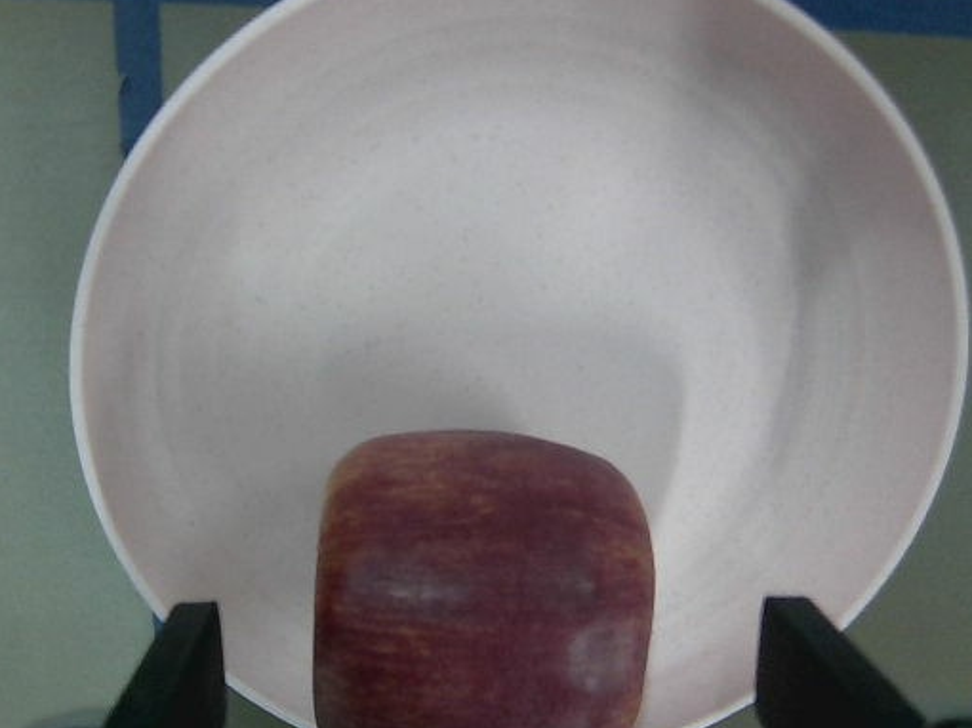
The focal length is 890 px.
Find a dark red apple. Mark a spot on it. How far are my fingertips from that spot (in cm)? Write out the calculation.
Where the fingertips would meet: pixel (487, 624), depth ≈ 15.9 cm
Dark red apple: pixel (486, 574), depth ≈ 15.9 cm
Forward = object depth - fingertip depth = 15.9 - 15.9 = 0.0 cm
Right of the fingertips ≈ 0.0 cm
Down from the fingertips ≈ -0.9 cm
Straight-line distance = √(forward² + right² + down²) = √(0.0² + 0.0² + (-0.9)²) = 0.9 cm
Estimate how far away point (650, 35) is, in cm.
18.2
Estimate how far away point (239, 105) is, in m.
0.182
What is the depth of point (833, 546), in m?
0.219
